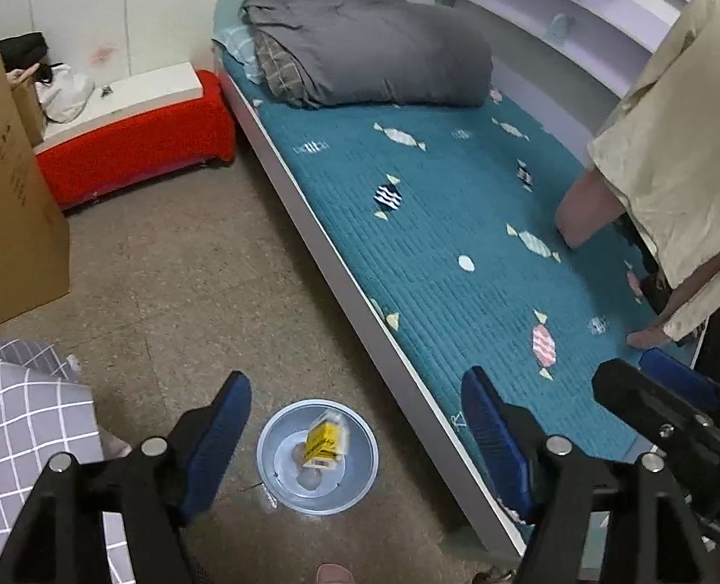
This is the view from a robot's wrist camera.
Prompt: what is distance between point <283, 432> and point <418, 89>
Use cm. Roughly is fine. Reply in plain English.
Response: A string stretched from point <283, 432> to point <418, 89> would measure 110 centimeters.

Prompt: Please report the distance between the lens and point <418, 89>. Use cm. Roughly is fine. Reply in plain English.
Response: The distance from the camera to point <418, 89> is 103 centimeters.

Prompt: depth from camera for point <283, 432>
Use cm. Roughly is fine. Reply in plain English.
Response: The distance between the lens and point <283, 432> is 76 centimeters.

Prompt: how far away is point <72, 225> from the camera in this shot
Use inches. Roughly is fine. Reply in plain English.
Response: The estimated depth of point <72, 225> from the camera is 41 inches.

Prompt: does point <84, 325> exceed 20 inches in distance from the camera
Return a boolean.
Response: True

